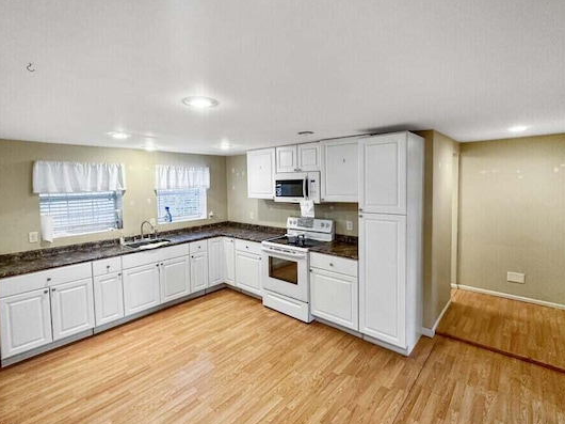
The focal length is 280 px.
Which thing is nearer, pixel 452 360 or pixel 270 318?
pixel 452 360

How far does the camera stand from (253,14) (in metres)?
0.90

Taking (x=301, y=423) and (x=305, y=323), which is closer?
(x=301, y=423)

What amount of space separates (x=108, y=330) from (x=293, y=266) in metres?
2.35

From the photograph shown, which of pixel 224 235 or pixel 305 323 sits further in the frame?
pixel 224 235

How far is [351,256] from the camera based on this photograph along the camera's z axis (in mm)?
3197

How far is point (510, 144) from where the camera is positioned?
3876 millimetres

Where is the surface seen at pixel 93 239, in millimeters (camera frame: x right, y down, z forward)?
(-2498, 359, 3643)

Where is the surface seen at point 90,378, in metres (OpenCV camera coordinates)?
(-1.73, 1.49, 2.54)

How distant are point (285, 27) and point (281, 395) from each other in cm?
256

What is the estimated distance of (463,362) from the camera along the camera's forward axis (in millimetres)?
2840

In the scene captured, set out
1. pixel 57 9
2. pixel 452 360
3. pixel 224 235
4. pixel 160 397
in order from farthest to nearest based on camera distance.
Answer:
pixel 224 235 → pixel 452 360 → pixel 160 397 → pixel 57 9

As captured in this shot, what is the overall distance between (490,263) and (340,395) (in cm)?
310

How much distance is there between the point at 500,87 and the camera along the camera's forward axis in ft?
5.52

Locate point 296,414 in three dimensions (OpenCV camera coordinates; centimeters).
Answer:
(10, 150, 220)

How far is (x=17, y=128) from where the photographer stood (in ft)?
7.99

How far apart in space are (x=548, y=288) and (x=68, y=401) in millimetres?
5338

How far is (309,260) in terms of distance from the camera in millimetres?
3540

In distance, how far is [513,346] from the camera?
3065 millimetres

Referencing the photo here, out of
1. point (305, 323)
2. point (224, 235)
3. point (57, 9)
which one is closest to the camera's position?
point (57, 9)

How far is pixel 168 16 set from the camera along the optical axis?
89cm

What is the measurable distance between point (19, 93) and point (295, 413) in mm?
2806

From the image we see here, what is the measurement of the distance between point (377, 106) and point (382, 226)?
50.7 inches
